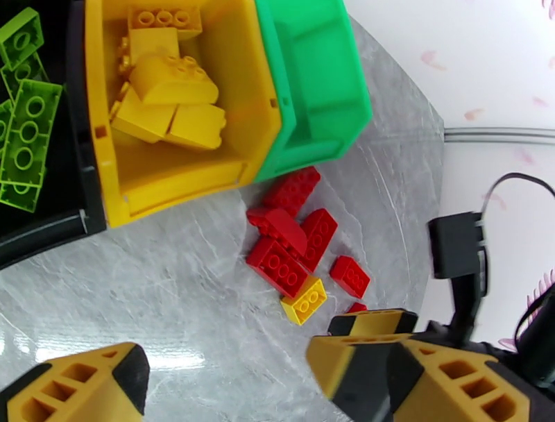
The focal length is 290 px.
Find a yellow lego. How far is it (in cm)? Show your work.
Location: (299, 308)
Opposite edges: (287, 315), (322, 283)
Size in pixels = √((322 - 287)² + (315 - 283)²) = 47 px
Physical size ≈ 5.3 cm
Depth = focal length × physical size / size in pixels = 290 × 5.3 / 47 = 32.7 cm
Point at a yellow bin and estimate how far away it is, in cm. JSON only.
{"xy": [238, 72], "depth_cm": 19.3}
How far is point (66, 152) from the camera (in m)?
0.168
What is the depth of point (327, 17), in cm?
24.2
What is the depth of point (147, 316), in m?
0.222
